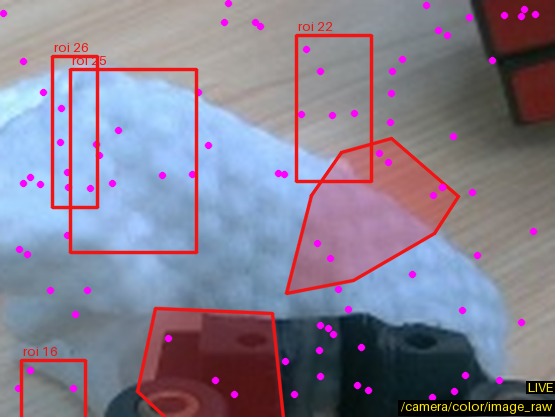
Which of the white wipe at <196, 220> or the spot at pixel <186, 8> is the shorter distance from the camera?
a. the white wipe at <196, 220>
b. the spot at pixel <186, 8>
a
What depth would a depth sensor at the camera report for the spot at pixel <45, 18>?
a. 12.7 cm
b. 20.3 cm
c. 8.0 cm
b
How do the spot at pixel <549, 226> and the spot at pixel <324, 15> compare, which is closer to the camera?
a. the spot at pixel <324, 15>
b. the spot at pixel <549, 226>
b
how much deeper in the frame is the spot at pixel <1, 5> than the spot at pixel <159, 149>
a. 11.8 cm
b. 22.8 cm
a
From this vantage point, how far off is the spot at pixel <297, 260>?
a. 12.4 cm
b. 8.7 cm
b
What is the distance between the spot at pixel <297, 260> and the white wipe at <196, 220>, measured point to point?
1.3 cm
